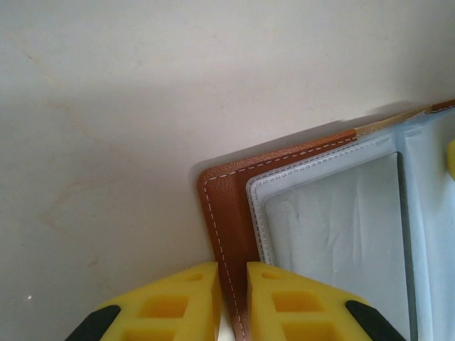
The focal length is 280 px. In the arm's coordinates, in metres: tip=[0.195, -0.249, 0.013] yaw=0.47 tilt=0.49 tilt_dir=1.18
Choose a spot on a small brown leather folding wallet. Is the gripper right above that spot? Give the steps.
Small brown leather folding wallet: at (239, 234)
Spot straight below the gripper: (232, 274)
Error right in the image ≈ 0.001 m
Error up in the image ≈ 0.014 m
Image right, in the arm's axes = (cos(yaw), sin(yaw)) = (cos(0.47), sin(0.47)) = (0.892, 0.453)
Image up, in the arm's axes = (-sin(yaw), cos(yaw)) = (-0.453, 0.892)
Move = error right * image right + error up * image up = 0.001 * (0.892, 0.453) + 0.014 * (-0.453, 0.892) = (-0.005, 0.013) m
New position = tip + move = (0.195, -0.249) + (-0.005, 0.013) = (0.190, -0.236) m
Distance to move = sqrt((-0.005)^2 + 0.013^2) = 0.014 m
Lined up (within 0.02 m)? 0.014 < 0.02, so yes
